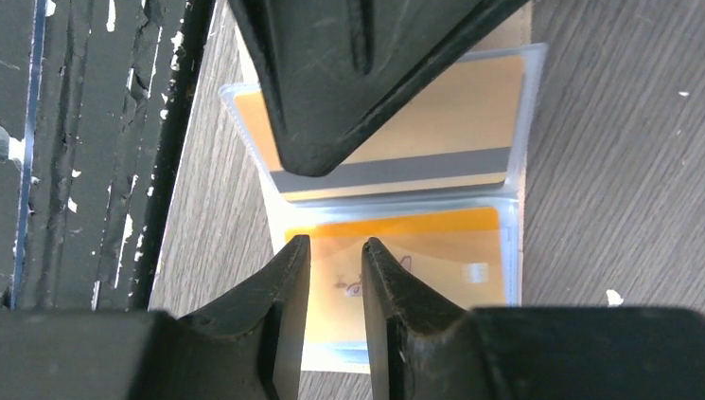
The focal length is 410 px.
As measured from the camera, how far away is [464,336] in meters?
0.040

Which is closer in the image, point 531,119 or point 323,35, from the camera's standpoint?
point 323,35

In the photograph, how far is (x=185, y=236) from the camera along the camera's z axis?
0.185 metres

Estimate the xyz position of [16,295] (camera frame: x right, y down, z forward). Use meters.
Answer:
(-0.171, 0.049, 0.202)

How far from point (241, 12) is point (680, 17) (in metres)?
0.147

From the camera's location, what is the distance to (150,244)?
7.44 inches

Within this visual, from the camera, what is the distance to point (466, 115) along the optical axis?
149 mm

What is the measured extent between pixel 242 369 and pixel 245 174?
4.99 inches

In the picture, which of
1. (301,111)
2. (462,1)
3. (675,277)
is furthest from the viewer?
(675,277)

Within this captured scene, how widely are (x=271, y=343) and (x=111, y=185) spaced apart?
0.482 ft

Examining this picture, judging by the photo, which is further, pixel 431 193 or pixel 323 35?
pixel 431 193

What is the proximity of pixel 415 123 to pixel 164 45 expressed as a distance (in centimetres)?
10.5

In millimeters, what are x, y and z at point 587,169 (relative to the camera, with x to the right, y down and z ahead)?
(89, -12, 156)

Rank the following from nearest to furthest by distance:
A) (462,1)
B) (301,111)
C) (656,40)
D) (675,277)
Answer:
(462,1) → (301,111) → (656,40) → (675,277)

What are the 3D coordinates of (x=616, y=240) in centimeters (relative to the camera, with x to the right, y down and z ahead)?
(10.3, 1.6, 16.2)

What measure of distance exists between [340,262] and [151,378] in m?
0.139

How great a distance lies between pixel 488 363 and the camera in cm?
3.5

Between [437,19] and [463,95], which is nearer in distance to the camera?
[437,19]

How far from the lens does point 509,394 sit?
3.2cm

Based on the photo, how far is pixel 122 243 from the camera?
0.190m

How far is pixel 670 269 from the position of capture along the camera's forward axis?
16.3 cm

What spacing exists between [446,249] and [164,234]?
126 millimetres

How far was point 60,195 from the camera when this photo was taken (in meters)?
0.186
